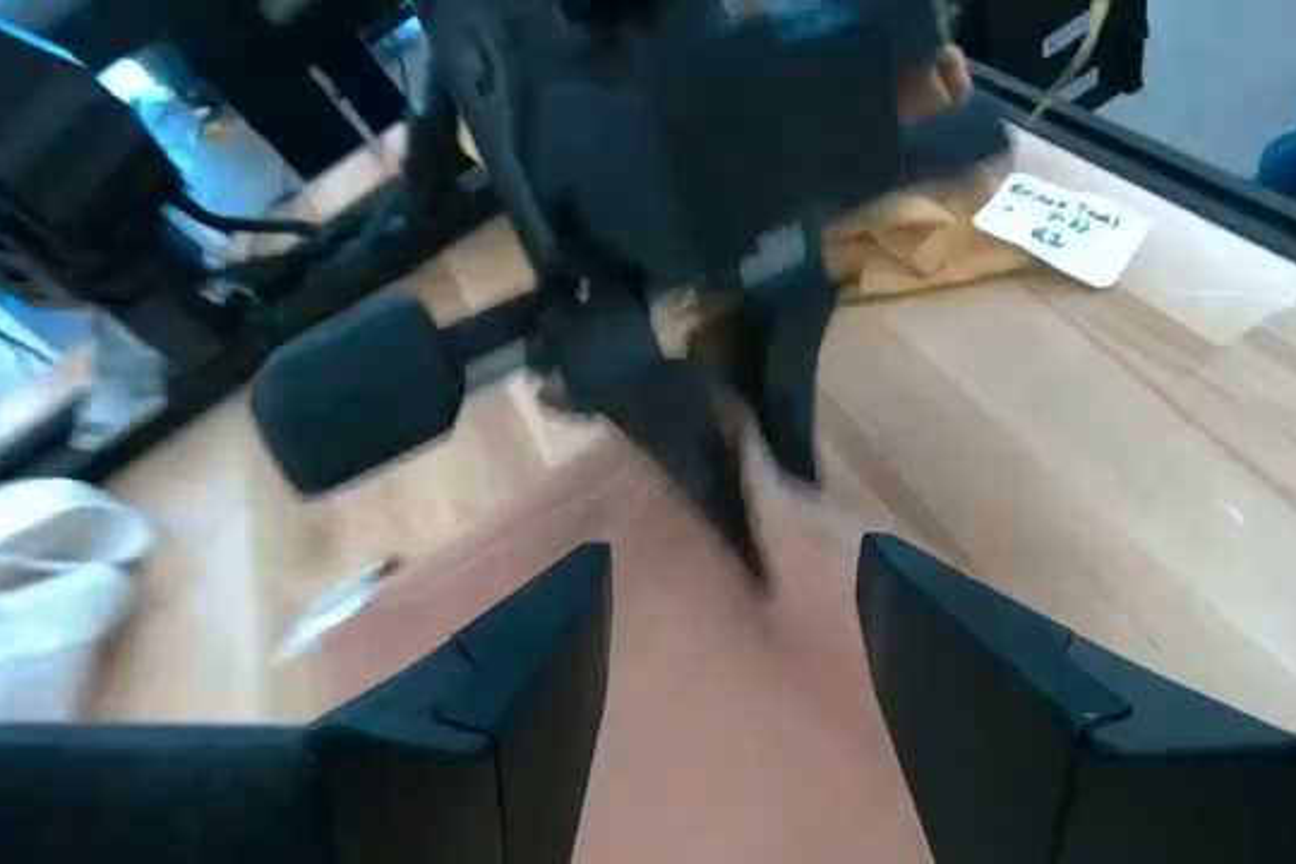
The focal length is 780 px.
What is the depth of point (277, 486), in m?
0.362
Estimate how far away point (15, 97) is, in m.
0.307
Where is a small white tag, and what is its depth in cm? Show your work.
Position in the image: (1076, 229)
Endpoints: (999, 191), (1132, 258)
Apparent size = √((1132 − 999)² + (258 − 191)²) = 149 px
Actual size ≈ 5.0 cm
Depth = focal length × actual size / apparent size = 780 × 5.0 / 149 = 26.2 cm
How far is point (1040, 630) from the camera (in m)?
0.076
